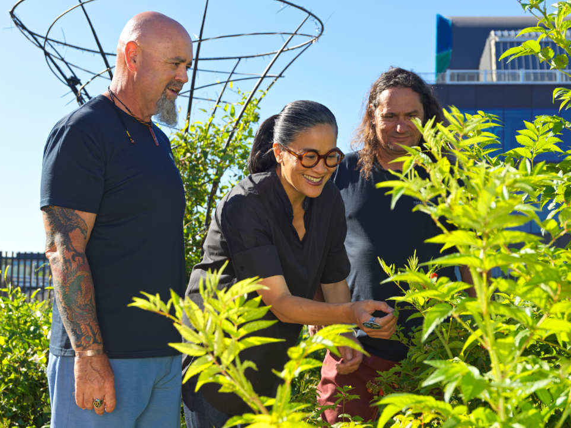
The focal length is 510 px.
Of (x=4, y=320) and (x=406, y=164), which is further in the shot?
(x=4, y=320)

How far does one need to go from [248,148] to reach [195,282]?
8.91 feet

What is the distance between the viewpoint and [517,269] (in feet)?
3.07

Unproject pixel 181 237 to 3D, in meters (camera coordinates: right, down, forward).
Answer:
(-0.44, 0.10, 2.14)

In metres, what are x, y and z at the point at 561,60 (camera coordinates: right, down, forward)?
(0.86, -0.48, 1.55)

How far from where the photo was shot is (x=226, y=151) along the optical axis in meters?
4.40

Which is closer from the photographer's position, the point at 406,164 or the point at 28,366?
the point at 406,164

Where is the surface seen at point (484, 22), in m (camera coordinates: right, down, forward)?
(15.09, -14.57, 37.87)

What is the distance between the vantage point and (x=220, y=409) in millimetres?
1919

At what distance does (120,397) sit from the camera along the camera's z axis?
186 cm

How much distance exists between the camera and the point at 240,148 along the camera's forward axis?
4.57m

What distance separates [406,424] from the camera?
118cm

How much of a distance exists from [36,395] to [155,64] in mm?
3170

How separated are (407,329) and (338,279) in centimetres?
44

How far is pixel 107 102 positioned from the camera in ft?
6.78

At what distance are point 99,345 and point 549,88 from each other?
32.9m

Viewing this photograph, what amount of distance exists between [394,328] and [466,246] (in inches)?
36.3

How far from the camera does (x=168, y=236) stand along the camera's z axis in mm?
2030

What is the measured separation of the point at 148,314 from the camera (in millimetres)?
1938

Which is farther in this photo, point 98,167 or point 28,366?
point 28,366

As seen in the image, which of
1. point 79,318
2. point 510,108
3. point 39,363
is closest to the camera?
point 79,318

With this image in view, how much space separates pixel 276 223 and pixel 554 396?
1331 millimetres

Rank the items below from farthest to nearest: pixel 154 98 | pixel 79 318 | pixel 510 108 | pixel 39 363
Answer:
pixel 510 108
pixel 39 363
pixel 154 98
pixel 79 318
